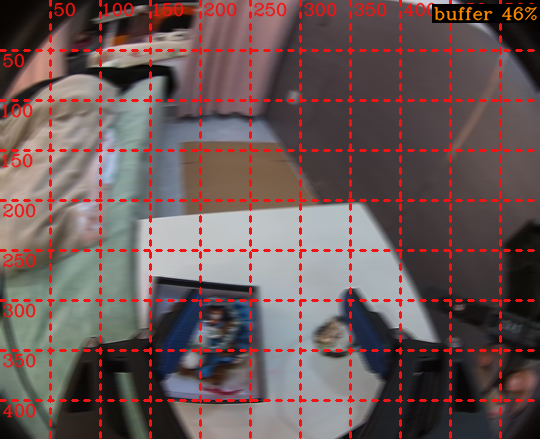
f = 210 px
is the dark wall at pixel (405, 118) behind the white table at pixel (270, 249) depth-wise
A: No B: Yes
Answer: B
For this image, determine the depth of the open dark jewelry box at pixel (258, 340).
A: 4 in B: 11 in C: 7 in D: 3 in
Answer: C
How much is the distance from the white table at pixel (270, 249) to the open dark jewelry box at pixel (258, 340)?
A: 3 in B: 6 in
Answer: B
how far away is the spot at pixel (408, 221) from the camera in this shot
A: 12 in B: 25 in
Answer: B
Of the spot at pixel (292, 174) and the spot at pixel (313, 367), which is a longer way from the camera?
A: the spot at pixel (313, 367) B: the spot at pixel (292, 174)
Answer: B
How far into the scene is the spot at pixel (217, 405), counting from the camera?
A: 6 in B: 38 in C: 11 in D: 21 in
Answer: A
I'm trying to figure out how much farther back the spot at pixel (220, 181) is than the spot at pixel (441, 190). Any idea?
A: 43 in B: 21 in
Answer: B
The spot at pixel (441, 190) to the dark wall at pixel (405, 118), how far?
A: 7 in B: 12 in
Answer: B
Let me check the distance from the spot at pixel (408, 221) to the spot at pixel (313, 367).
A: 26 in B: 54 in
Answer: A
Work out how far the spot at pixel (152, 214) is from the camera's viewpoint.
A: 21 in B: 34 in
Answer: A
